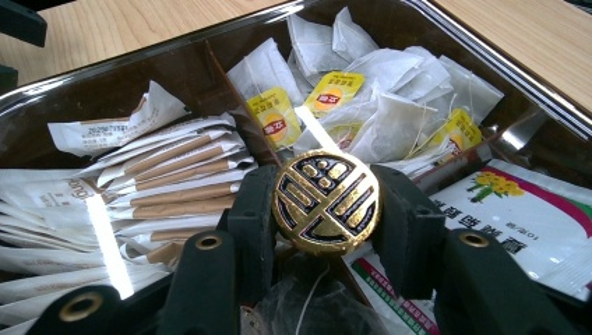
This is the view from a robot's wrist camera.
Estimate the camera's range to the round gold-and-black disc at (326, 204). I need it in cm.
8.3 cm.
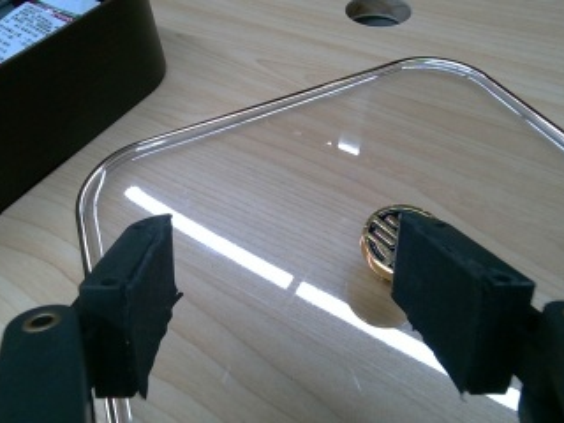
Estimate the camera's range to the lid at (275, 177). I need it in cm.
20.6 cm.
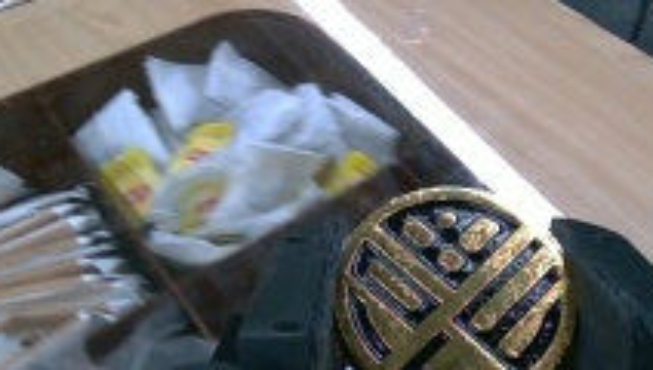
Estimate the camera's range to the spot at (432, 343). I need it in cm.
8.3 cm.
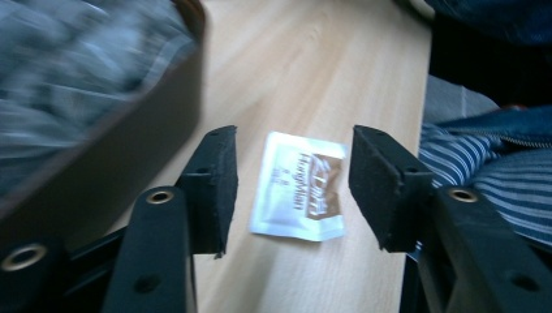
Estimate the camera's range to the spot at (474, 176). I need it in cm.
23.2 cm.
